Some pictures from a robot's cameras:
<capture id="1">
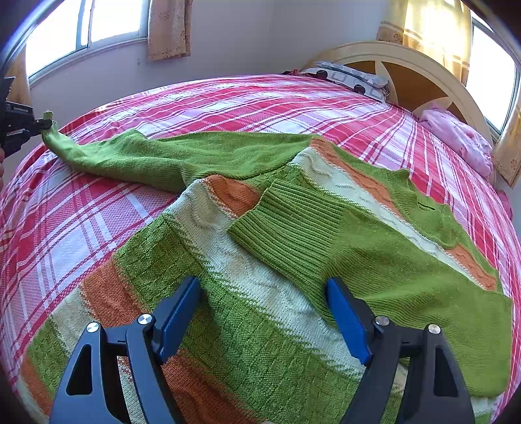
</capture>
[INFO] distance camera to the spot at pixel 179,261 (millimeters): 115
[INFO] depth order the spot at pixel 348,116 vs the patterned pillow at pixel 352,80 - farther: patterned pillow at pixel 352,80
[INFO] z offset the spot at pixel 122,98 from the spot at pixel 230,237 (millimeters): 792
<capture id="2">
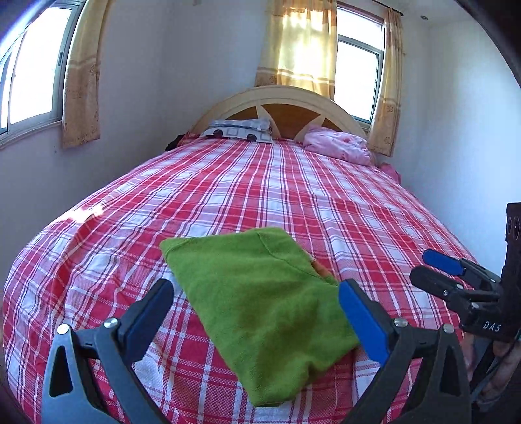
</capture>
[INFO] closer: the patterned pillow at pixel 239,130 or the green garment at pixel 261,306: green garment
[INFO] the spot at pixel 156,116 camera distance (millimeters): 1729
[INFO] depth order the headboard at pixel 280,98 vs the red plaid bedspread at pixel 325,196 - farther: headboard
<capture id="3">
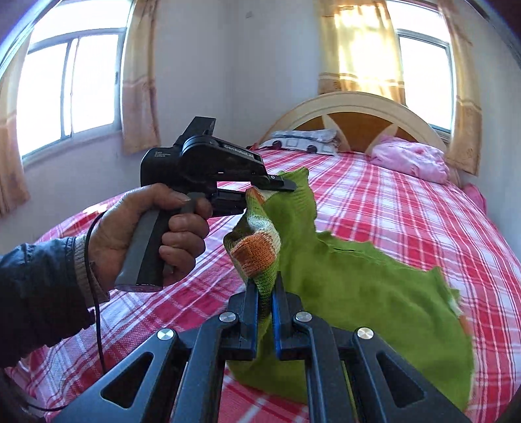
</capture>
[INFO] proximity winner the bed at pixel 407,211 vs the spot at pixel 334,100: bed at pixel 407,211
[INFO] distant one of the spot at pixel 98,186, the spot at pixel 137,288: spot at pixel 98,186
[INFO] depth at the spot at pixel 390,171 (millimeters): 988
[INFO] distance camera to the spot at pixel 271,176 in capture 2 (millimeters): 709
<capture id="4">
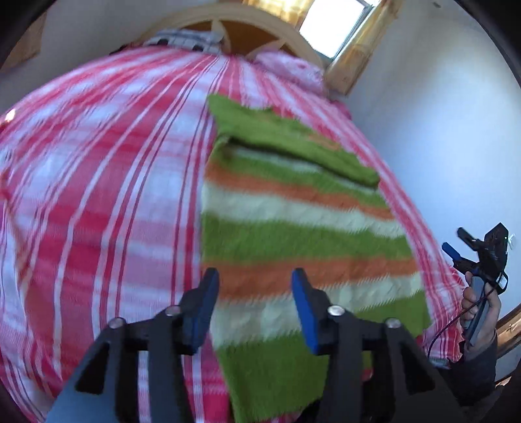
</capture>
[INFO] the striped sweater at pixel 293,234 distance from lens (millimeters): 222
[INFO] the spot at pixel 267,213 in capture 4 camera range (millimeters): 226
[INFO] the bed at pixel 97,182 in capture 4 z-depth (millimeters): 169
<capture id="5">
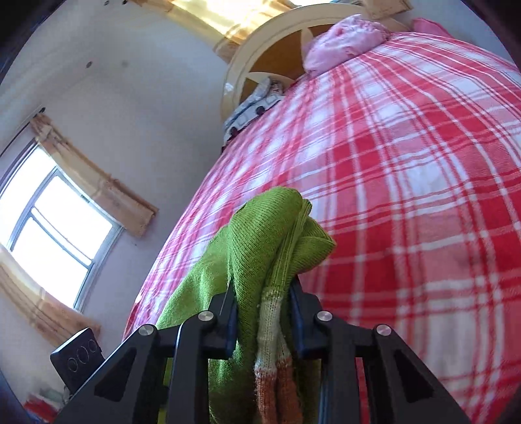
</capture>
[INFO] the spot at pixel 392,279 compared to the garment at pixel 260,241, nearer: garment at pixel 260,241
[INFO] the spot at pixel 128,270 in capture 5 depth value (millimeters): 1446
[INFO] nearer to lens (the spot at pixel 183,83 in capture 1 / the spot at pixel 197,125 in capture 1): spot at pixel 197,125 in capture 1
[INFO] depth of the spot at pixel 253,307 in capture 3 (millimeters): 83
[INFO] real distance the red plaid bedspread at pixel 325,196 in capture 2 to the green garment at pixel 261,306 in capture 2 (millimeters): 499
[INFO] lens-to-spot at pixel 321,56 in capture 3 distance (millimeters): 1357
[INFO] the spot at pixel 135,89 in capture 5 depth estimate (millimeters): 1570
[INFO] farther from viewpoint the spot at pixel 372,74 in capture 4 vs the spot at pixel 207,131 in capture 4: spot at pixel 372,74 in capture 4
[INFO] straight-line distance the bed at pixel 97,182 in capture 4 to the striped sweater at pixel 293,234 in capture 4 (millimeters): 232
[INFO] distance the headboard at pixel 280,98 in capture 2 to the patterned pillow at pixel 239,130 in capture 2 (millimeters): 550
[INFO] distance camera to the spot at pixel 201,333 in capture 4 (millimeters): 71
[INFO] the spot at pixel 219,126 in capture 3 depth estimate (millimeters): 2010
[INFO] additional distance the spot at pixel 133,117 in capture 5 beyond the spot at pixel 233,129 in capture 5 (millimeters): 219
